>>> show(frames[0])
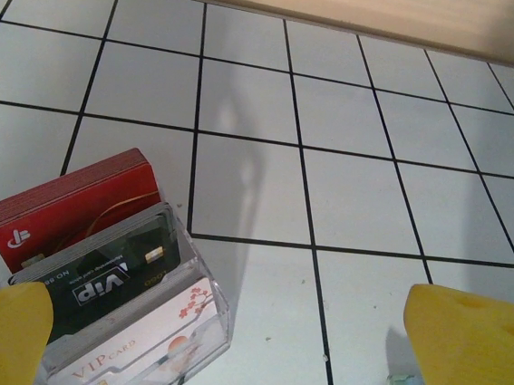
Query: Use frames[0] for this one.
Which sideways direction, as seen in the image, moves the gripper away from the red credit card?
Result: right
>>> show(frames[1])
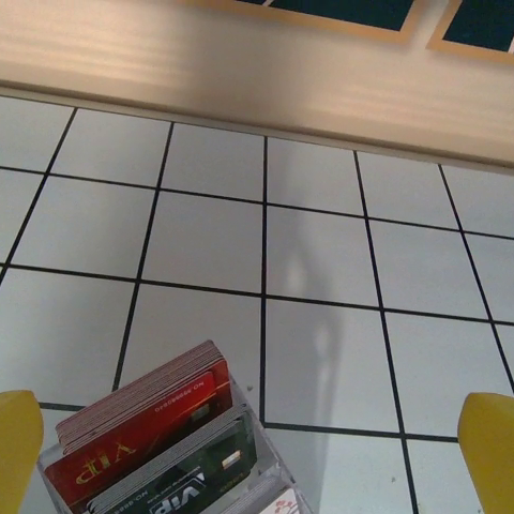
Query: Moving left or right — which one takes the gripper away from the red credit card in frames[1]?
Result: right
